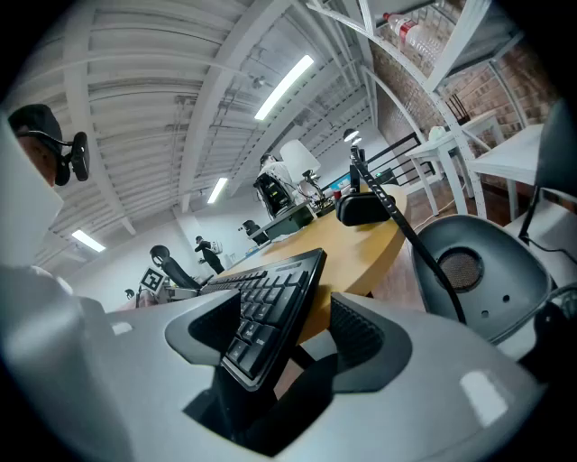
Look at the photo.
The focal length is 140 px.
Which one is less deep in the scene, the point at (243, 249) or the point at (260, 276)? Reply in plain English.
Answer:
It looks like the point at (260, 276) is nearer.
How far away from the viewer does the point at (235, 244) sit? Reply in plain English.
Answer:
Somewhere near 4.496 m.
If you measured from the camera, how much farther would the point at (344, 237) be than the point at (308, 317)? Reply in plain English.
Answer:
Looks like 0.120 m.
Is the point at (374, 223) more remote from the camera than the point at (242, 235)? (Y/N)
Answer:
N
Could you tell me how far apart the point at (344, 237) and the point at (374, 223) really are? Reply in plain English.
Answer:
Roughly 0.056 m.
